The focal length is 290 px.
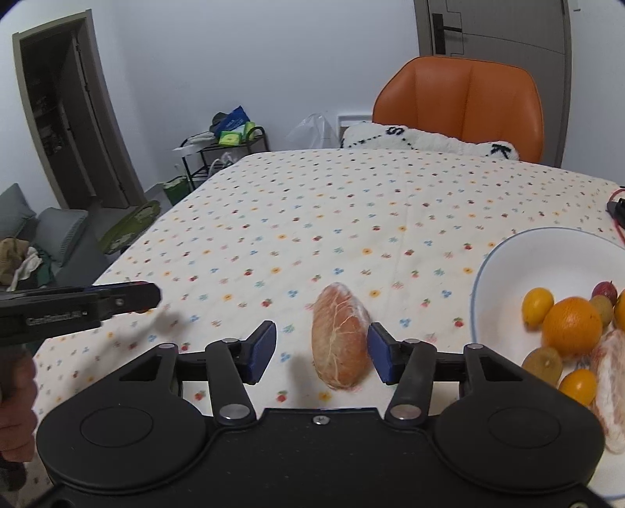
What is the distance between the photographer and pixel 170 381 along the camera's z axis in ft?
0.216

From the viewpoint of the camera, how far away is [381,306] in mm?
204

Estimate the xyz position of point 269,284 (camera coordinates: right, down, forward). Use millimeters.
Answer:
(-43, 22, 239)

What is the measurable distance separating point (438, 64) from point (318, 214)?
2.182ft

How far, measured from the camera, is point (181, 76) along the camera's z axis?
5.388 feet

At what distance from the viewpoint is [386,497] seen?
0.034 meters

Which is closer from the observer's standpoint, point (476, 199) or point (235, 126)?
point (476, 199)

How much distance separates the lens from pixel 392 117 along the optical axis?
716 mm

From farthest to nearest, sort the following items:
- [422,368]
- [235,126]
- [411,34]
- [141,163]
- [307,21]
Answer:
[141,163] > [235,126] > [307,21] > [411,34] > [422,368]

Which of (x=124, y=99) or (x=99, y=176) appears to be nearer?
(x=124, y=99)

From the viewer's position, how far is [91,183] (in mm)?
2448

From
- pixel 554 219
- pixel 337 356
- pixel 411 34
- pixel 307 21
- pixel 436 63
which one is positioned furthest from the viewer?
pixel 307 21

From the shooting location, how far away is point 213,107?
1770mm

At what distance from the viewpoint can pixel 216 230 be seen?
0.322 m

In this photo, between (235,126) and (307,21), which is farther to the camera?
(235,126)

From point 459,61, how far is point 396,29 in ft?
2.823

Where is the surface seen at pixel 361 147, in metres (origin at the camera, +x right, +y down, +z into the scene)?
(0.101, -0.286, 0.711)

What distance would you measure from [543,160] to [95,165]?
378.1 centimetres

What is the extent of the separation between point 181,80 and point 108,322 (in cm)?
215.5

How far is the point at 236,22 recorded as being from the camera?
130.9 cm

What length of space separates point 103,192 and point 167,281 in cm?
319.3

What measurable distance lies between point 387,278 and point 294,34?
170.6cm

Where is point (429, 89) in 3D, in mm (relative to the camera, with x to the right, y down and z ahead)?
(291, -456, 654)
